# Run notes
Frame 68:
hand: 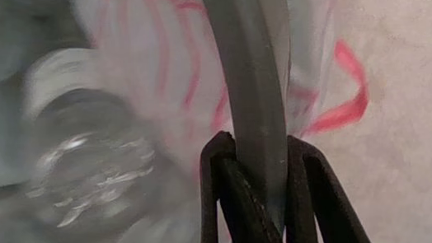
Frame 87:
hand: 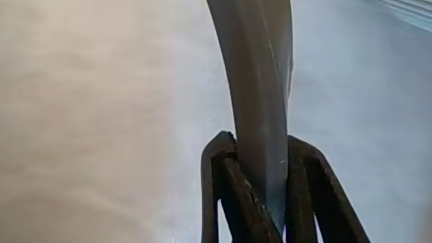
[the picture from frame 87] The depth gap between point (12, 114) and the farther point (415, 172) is 18.9 cm.
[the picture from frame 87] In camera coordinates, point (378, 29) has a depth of 67.3 cm.
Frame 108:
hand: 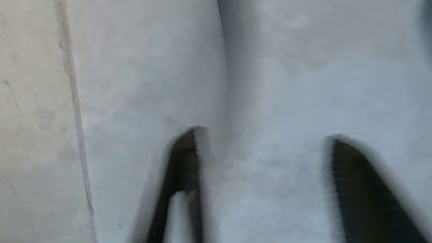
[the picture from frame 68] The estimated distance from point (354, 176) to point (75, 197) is 32.1 cm.
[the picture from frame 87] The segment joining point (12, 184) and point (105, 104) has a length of 14.4 cm.
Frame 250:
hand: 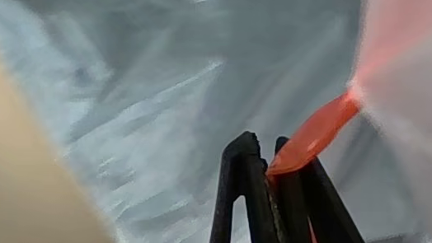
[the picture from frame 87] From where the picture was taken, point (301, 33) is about 64.2 cm away.
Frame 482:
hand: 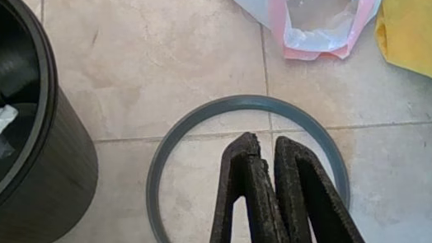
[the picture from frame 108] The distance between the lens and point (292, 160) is 39.0 cm.
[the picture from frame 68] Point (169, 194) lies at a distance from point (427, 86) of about 30.3 cm.
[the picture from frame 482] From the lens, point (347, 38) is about 69.6 cm away.
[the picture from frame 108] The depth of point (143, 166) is 34.1 cm.
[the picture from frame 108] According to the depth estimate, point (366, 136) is 40.9 cm from the camera.
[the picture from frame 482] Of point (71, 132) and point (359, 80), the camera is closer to point (71, 132).
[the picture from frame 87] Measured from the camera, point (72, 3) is 56.0 cm away.
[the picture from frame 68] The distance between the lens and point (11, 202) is 23.2 cm.
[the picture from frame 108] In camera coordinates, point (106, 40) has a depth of 27.4 cm.
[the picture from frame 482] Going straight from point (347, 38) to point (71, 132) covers 37.4 cm.
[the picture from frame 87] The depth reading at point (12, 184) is 61.4 cm.
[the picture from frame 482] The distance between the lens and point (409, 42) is 66.8 cm.
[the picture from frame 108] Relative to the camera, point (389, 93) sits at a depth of 38.3 cm.
